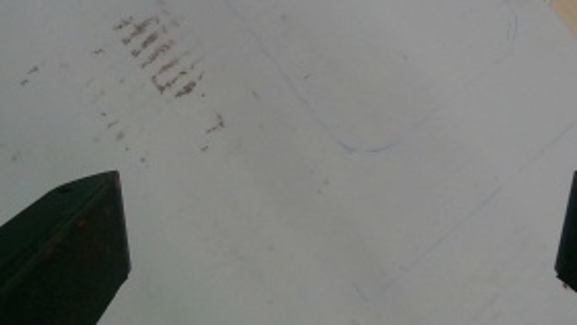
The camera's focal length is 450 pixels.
Q: the camera and the spot at (448, 227) more than 7.3 inches apart? Return a boolean.
A: true
Q: How far into the scene is the spot at (559, 128), counting from the camera? Answer in inches. A rough figure will do.
A: 13 inches
Q: Give the 3D distance separating the spot at (559, 128) and the spot at (400, 11). Answer in inches. A rough figure will do.
A: 6 inches
Q: How far is the spot at (433, 66) from the spot at (448, 227)? Answer in inches. A rough figure will do.
A: 5 inches
Q: Depth of the spot at (400, 11) from the viewer? Answer in inches. A rough figure will do.
A: 13 inches
Q: Quick one: depth of the spot at (433, 66)? Answer in inches. A rough figure will do.
A: 13 inches
